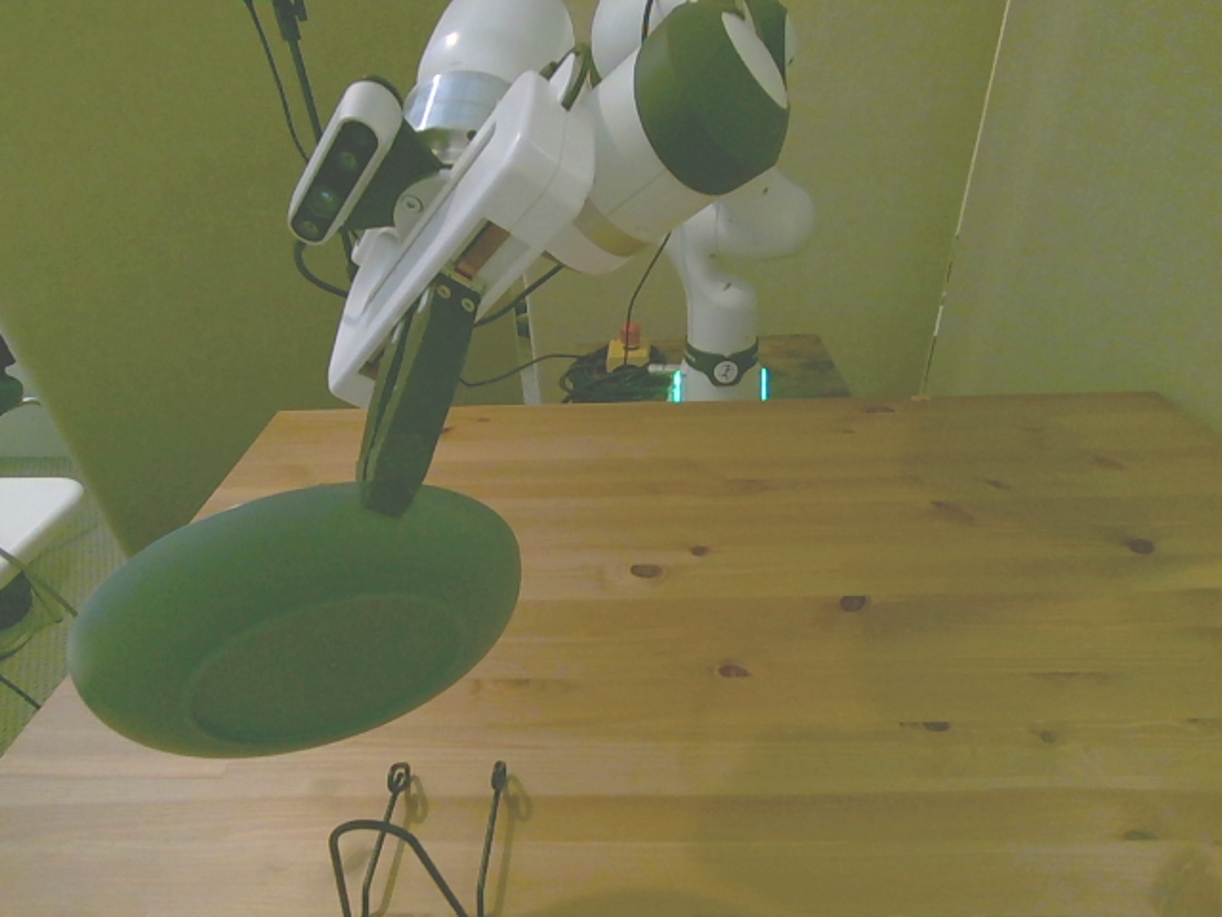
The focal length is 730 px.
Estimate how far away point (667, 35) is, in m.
0.392
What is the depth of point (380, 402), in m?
0.308
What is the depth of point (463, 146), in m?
0.348
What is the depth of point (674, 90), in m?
0.381
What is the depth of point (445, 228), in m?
0.305
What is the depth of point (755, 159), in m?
0.402
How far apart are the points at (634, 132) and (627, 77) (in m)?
0.034
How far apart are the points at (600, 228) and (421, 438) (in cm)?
21.2
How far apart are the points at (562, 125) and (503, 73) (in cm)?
11.4
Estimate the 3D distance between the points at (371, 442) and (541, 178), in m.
0.122
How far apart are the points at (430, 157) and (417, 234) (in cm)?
3.7
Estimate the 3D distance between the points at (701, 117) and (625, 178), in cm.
5.6
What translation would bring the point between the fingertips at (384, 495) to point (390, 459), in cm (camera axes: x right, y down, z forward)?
0.3, -1.4, -0.3
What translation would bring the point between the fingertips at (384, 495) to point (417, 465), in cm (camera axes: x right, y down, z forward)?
1.2, -1.2, 0.3
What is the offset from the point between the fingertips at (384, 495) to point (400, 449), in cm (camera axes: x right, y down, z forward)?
0.6, -1.8, 0.0
